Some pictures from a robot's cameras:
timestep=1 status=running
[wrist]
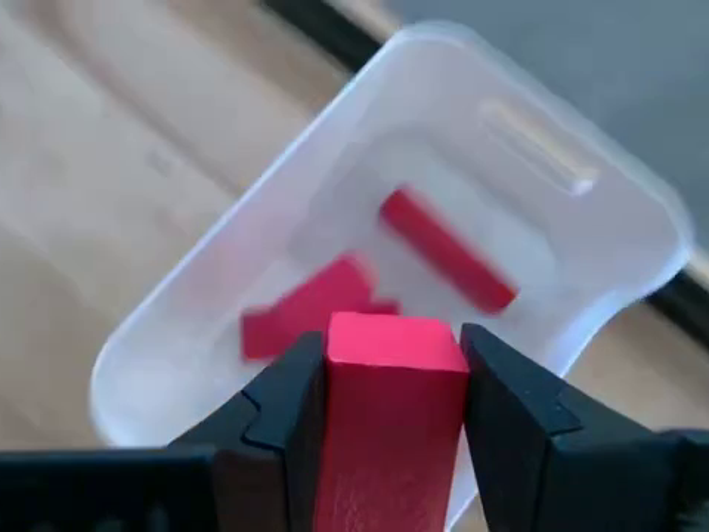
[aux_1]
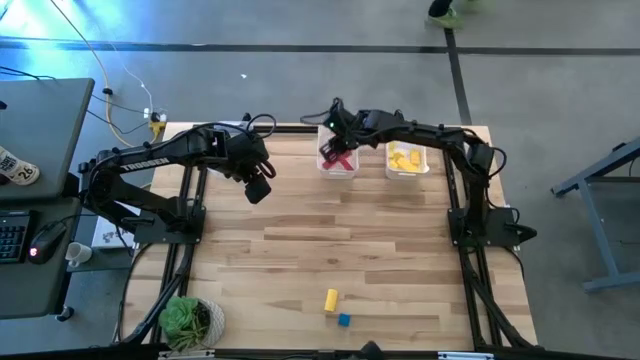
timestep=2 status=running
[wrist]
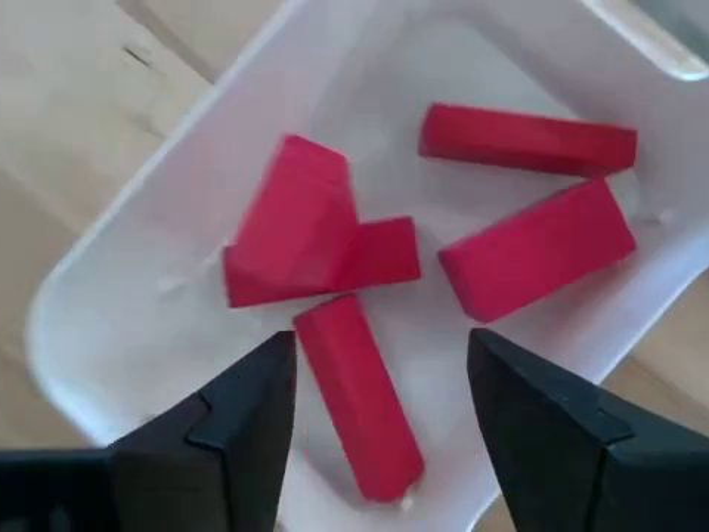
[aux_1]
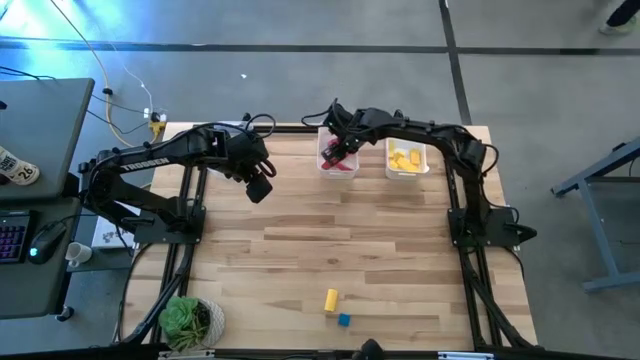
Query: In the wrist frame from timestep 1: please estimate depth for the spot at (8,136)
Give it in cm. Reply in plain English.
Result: It's 25.3 cm away.
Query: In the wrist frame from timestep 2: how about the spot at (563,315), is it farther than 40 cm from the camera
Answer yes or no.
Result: no
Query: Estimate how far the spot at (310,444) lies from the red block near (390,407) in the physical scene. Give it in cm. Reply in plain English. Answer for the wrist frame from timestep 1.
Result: About 1.8 cm.
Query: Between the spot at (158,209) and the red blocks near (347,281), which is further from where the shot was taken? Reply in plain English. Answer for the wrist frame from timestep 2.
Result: The red blocks near (347,281) lies farther out.
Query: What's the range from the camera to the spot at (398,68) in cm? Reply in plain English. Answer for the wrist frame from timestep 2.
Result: 20.0 cm or so.
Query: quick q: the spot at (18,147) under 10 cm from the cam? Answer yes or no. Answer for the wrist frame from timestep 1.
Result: no
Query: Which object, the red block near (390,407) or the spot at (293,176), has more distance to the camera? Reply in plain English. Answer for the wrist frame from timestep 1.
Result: The spot at (293,176) sits farther back.
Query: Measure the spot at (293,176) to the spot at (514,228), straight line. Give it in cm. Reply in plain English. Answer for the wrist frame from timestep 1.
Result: Best guess: 12.0 cm.
